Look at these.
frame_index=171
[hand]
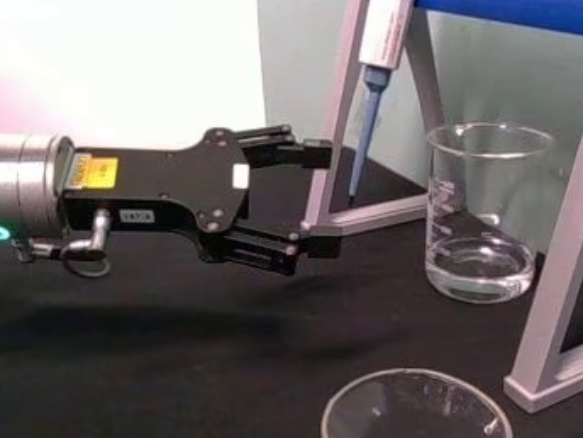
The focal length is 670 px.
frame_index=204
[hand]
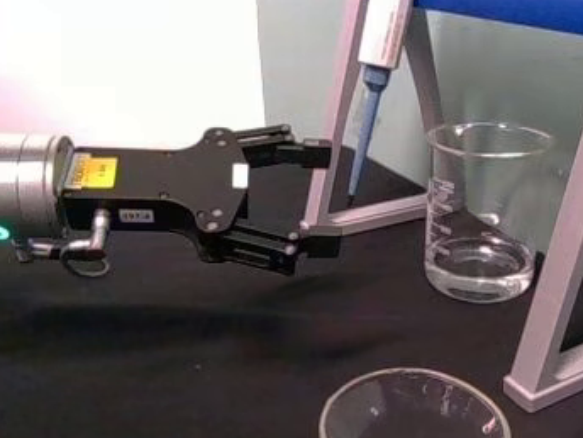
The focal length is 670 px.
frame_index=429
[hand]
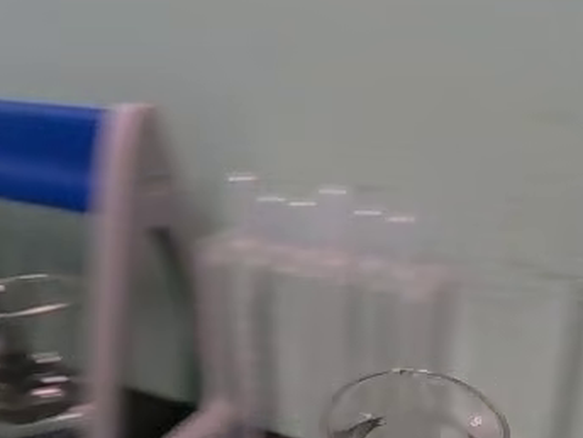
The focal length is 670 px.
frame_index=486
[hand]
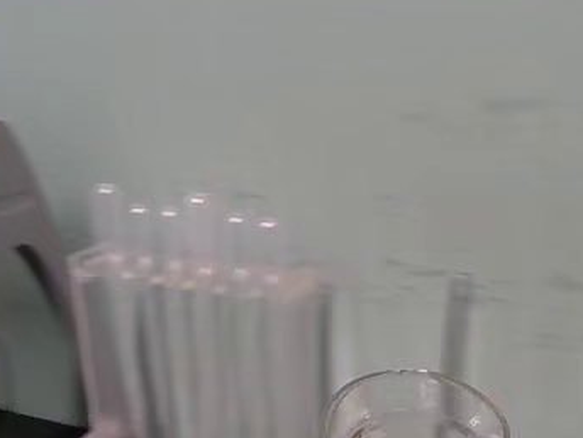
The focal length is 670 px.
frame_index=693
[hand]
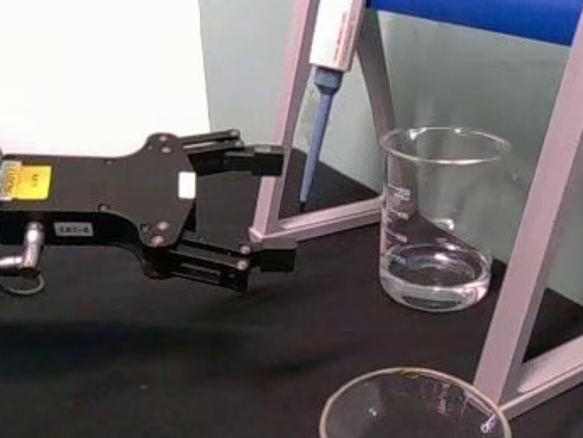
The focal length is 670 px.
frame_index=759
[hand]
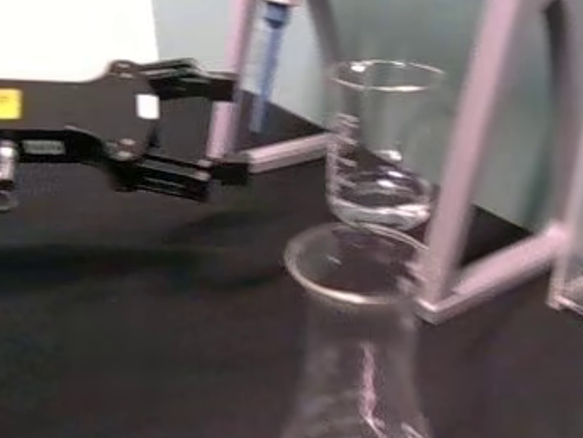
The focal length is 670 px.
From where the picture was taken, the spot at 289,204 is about 0.573m away.
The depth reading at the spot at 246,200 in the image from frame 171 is 0.372m.
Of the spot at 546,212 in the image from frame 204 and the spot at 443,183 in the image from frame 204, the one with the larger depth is the spot at 546,212 in the image from frame 204.
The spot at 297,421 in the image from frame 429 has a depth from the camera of 0.535m.
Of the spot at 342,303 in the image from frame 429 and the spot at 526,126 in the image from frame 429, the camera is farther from the spot at 342,303 in the image from frame 429.
